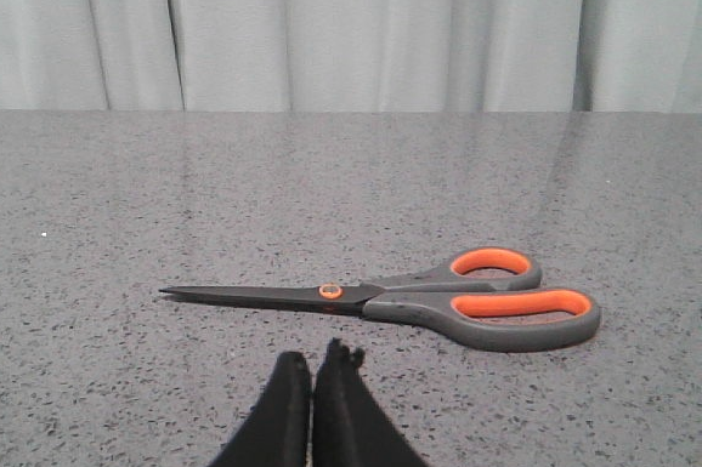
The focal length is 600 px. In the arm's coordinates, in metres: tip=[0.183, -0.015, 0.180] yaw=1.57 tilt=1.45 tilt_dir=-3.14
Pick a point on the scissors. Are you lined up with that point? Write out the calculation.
Scissors: at (409, 302)
Spot straight below the gripper: below the image
Error right in the image ≈ 0.046 m
Error up in the image ≈ 0.139 m
Image right, in the arm's axes = (cos(yaw), sin(yaw)) = (cos(1.57), sin(1.57)) = (0.001, 1.000)
Image up, in the arm's axes = (-sin(yaw), cos(yaw)) = (-1.000, 0.001)
Move = error right × image right + error up × image up = 0.046 × (0.001, 1.000) + 0.139 × (-1.000, 0.001) = (-0.139, 0.046) m
Goal = tip + move = (0.183, -0.015) + (-0.139, 0.046) = (0.044, 0.031) m
Distance to move = √((-0.139)² + 0.046²) = 0.146 m
Lined up (within 0.02 m)? 0.146 ≥ 0.02, so no
